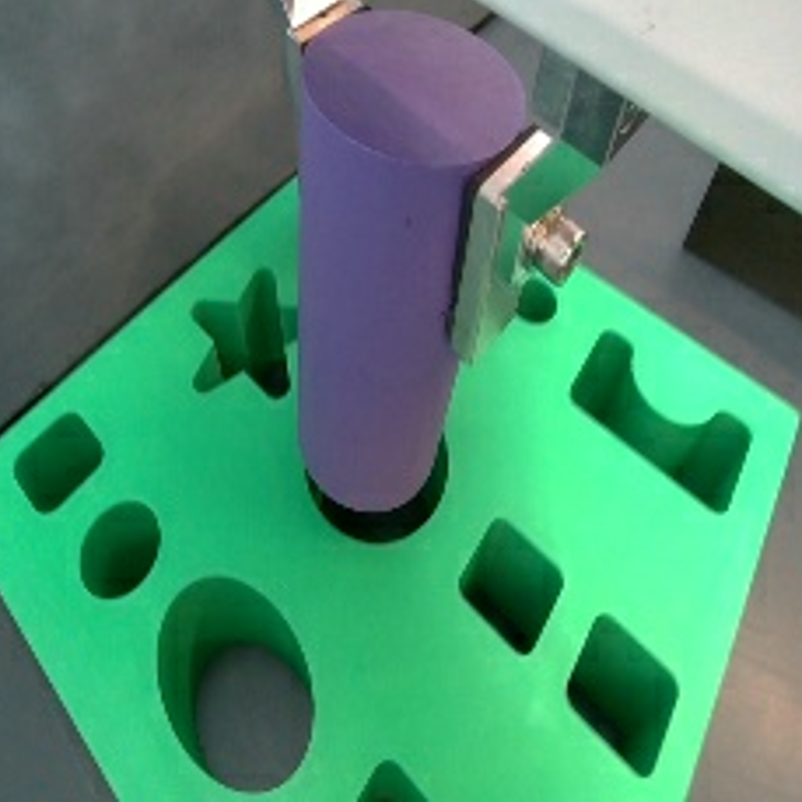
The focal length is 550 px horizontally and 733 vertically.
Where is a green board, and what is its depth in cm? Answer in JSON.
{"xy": [562, 621], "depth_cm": 17.3}
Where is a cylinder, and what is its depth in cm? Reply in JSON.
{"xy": [401, 113], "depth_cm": 12.1}
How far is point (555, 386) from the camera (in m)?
0.218
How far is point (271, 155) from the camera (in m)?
0.346
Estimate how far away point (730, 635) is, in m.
0.172
